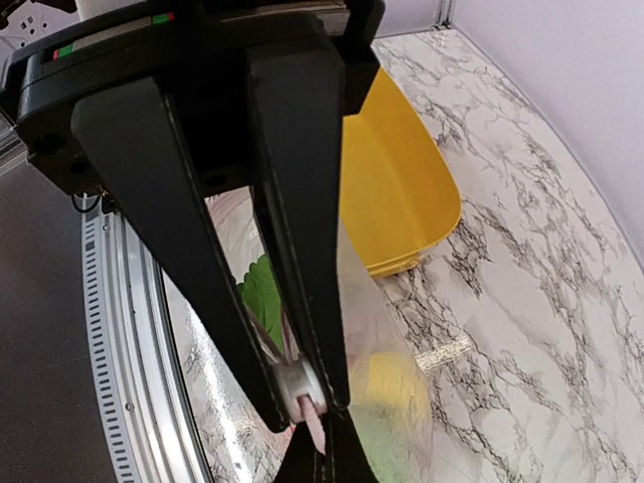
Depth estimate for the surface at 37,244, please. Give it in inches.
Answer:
19.0 inches
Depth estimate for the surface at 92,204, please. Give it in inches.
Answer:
19.7 inches
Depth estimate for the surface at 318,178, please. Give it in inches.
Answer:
2.6 inches
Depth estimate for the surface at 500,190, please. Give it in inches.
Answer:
18.5 inches
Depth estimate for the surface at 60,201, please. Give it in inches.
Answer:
20.4 inches
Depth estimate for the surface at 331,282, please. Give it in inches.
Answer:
2.7 inches
